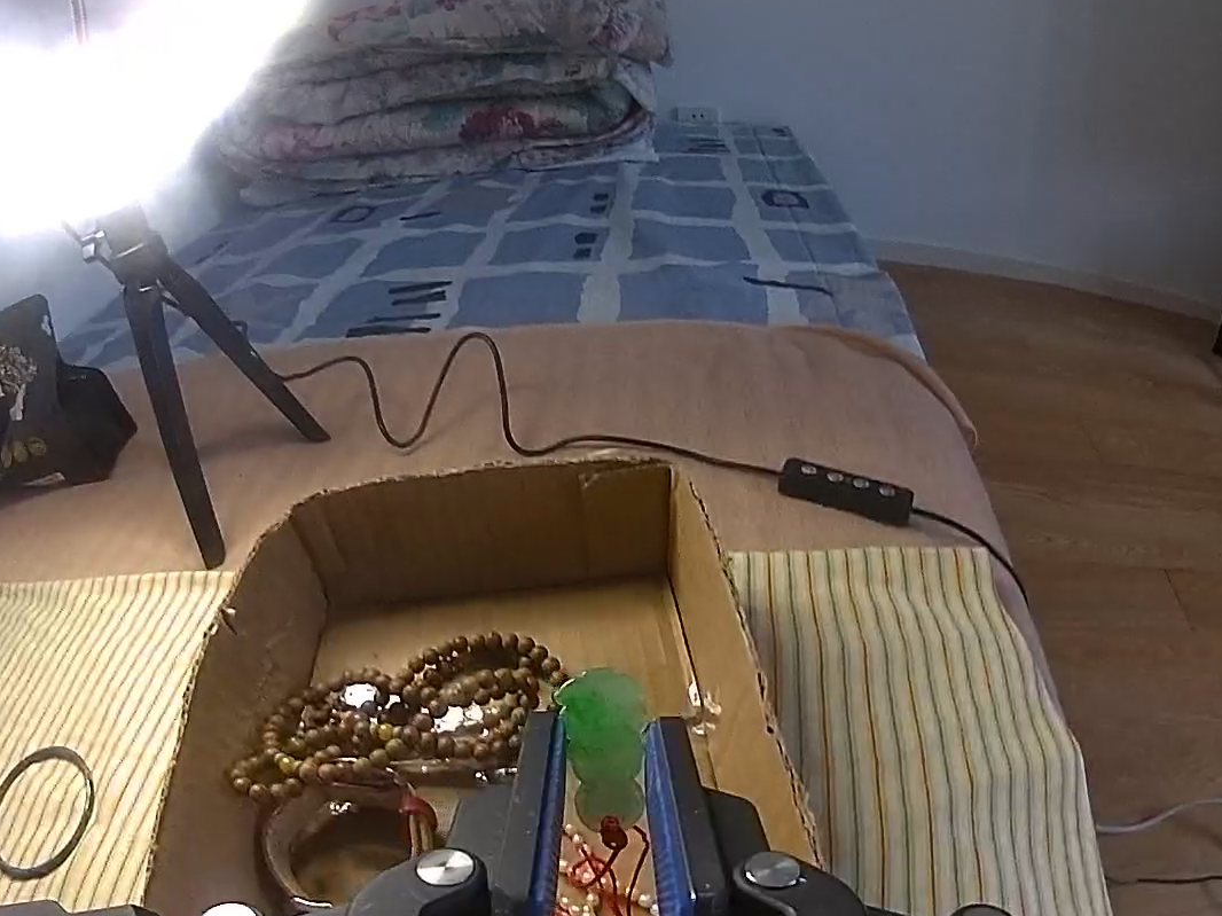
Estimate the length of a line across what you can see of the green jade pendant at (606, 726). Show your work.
Actual size ≈ 3.0 cm
Endpoints: (595, 668), (627, 824)
Size in pixels = sqrt((627 - 595)^2 + (824 - 668)^2) = 159 px
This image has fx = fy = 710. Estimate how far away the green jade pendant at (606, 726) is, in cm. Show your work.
Depth = focal length * actual size / size in pixels = 710 * 3.0 / 159 = 13.4 cm
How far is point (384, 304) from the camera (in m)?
0.621
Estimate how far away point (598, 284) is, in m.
0.600
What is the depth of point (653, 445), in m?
0.390
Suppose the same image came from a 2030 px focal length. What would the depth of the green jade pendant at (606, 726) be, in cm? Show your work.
Depth = focal length * actual size / size in pixels = 2030 * 3.0 / 159 = 38.3 cm
